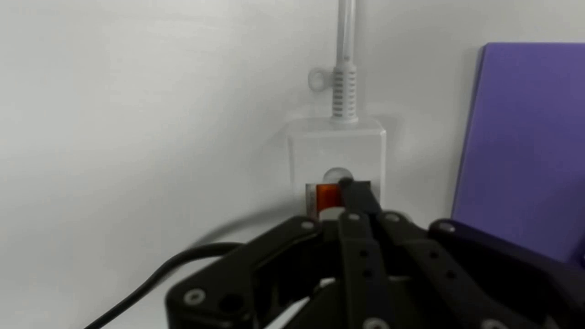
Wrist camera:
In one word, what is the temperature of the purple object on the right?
Unknown
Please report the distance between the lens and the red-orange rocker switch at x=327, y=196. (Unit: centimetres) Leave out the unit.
16.6
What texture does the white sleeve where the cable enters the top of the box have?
Ribbed, with horizontal ridges
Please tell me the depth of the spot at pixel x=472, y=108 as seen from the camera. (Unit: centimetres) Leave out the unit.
19.4
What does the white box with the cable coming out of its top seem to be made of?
It seems to be made of plastic.
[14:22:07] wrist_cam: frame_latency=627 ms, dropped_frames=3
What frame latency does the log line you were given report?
The log line reports a frame latency of 627 ms.
